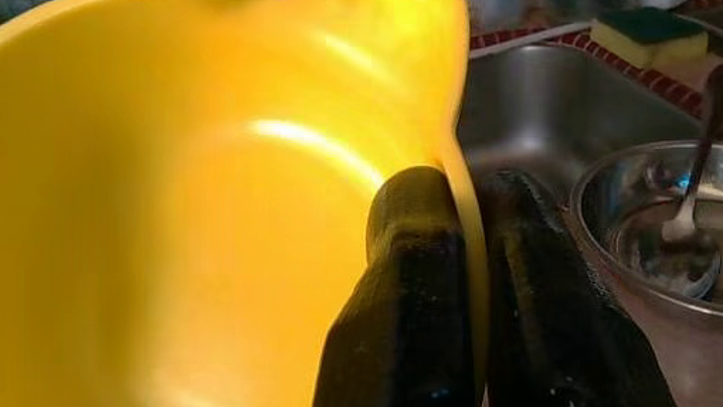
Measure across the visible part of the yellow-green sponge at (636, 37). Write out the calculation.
True size: about 10.5 cm
Opposite edges: (591, 37), (706, 37)
Apparent size = 706 - 591 = 115 px
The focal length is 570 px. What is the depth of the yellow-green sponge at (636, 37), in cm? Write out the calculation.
Depth = focal length * true size / apparent size = 570 * 10.5 / 115 = 52.0 cm
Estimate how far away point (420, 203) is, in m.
0.082
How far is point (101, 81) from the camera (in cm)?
12.2
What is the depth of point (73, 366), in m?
0.120
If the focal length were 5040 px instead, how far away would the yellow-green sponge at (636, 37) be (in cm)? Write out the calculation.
Depth = focal length * true size / apparent size = 5040 * 10.5 / 115 = 460.2 cm
